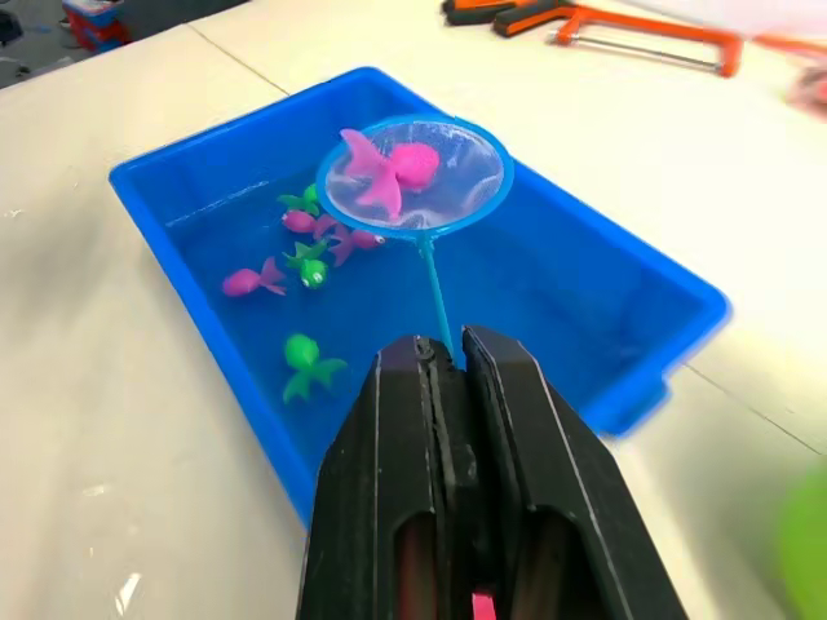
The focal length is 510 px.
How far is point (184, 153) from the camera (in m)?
0.31
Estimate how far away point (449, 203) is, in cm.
18.0
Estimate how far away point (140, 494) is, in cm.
24.4
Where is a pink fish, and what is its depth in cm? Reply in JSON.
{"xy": [246, 280], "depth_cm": 29.3}
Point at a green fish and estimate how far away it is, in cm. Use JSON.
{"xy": [312, 368], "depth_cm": 25.4}
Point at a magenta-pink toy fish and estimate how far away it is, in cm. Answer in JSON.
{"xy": [411, 164], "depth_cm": 18.9}
